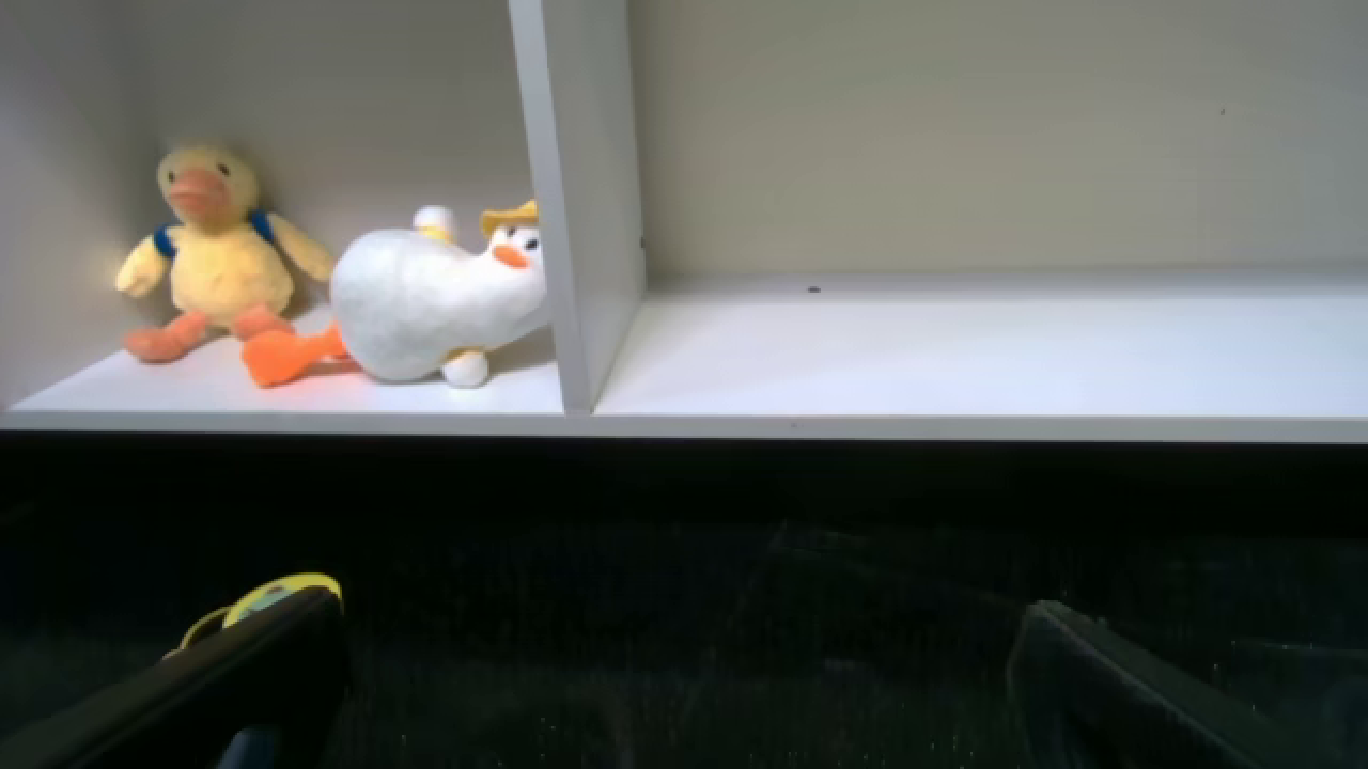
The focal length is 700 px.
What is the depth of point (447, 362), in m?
0.345
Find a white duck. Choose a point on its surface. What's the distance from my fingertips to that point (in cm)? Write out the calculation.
Where the fingertips would meet: pixel (682, 606), depth ≈ 9.9 cm
White duck: pixel (434, 306), depth ≈ 33.3 cm
Ahead = object depth − fingertip depth = 33.3 − 9.9 = 23.4 cm
Right of the fingertips ≈ -11.7 cm
Down from the fingertips ≈ -7.1 cm
Straight-line distance = √(ahead² + right² + down²) = √(23.4² + (-11.7)² + (-7.1)²) = 27.1 cm
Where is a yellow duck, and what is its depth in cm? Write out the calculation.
Location: (216, 253)
Edges: (188, 147), (236, 333)
Apparent size = √((236 − 188)² + (333 − 147)²) = 192 px
Real size ≈ 11.1 cm
Depth = focal length × real size / apparent size = 700 × 11.1 / 192 = 40.5 cm
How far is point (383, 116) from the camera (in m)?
0.420
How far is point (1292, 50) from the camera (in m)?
0.374
